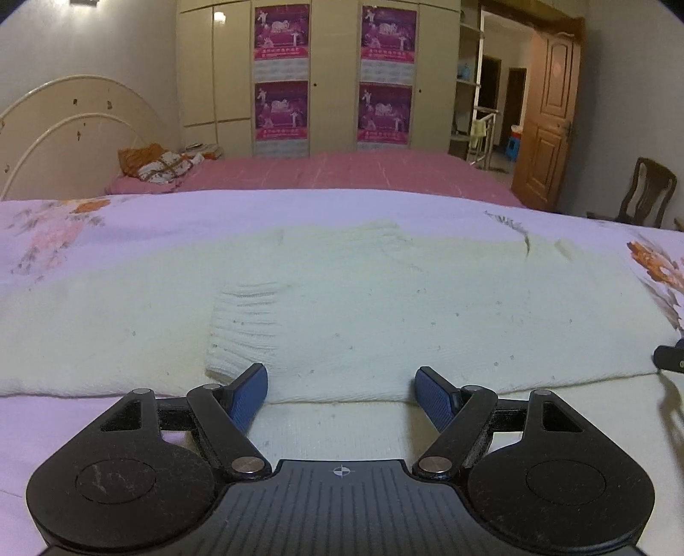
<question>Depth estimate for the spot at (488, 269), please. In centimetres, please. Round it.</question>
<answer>21 centimetres</answer>
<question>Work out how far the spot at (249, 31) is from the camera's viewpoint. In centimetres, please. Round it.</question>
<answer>157 centimetres</answer>
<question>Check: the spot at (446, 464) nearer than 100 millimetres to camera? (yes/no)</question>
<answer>Yes</answer>
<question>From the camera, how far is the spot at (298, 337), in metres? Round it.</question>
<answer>0.15 metres</answer>
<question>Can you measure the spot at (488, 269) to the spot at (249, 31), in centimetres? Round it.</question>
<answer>237 centimetres</answer>
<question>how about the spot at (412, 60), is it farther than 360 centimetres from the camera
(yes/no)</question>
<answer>No</answer>
